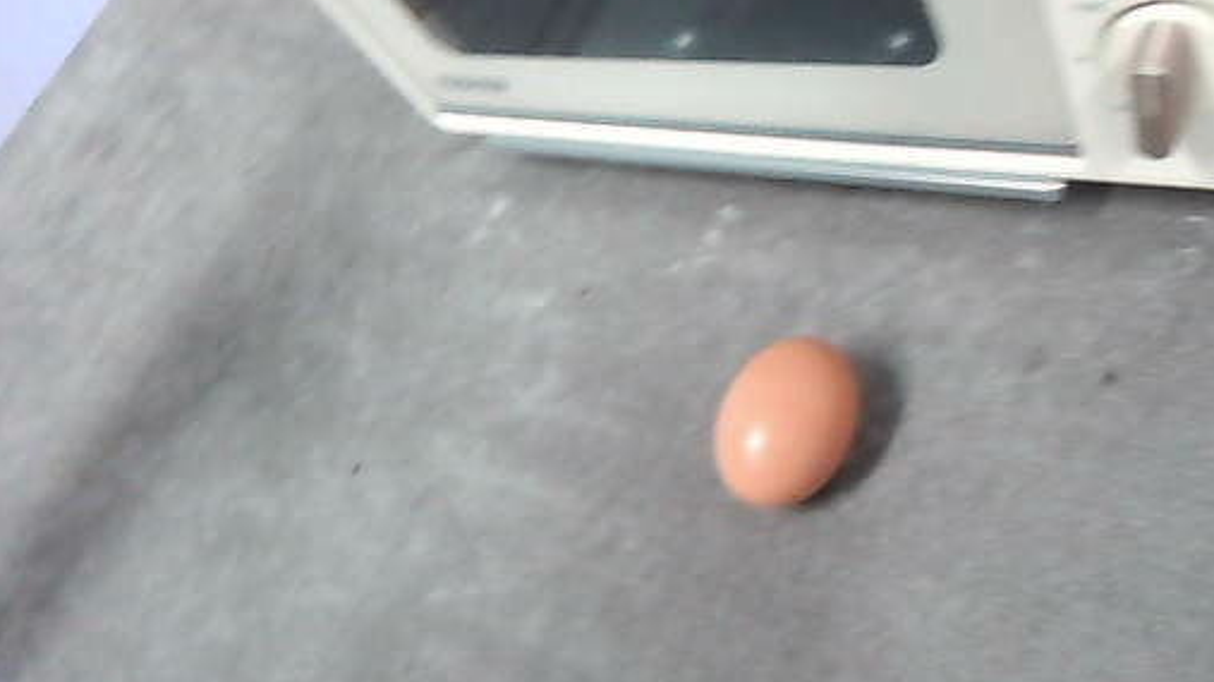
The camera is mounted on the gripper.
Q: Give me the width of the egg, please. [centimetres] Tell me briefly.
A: Looks like 4.4 cm.
